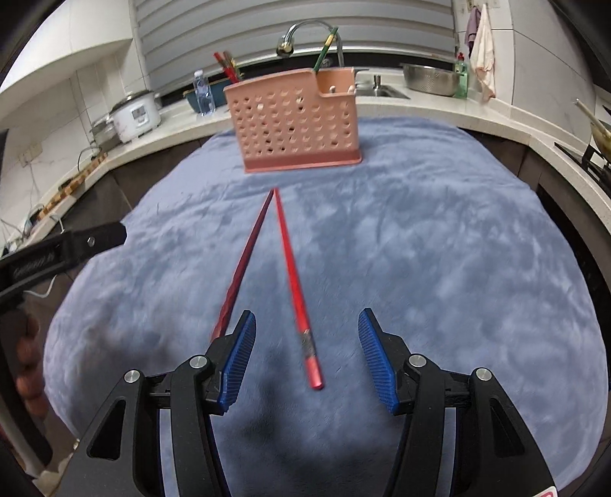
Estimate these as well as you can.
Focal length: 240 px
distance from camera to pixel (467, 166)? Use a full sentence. Pixel (467, 166) appears at a camera distance of 0.290 m.
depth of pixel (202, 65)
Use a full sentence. The depth of pixel (202, 65) is 0.850 m.
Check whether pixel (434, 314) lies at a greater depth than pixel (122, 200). No.
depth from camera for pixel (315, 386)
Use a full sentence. The camera is separated from pixel (315, 386) by 0.127 m.
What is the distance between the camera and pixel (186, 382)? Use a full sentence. Pixel (186, 382) lies at roughly 0.063 m from the camera.
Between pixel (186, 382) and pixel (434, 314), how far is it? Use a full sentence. Taking depth into account, pixel (434, 314) and pixel (186, 382) are 0.155 m apart.
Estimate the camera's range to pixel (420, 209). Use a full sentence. The depth of pixel (420, 209) is 0.225 m.
